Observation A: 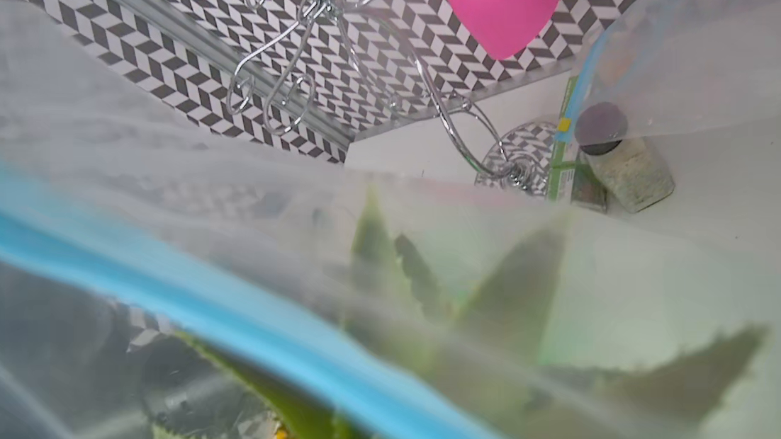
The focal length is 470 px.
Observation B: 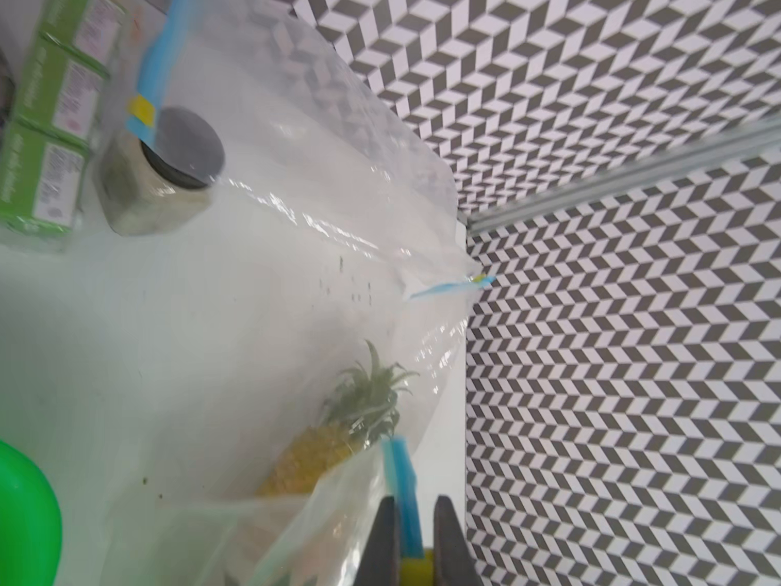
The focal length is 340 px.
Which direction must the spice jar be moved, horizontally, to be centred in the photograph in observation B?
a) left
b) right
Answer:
b
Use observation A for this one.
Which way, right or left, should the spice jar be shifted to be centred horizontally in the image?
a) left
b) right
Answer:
a
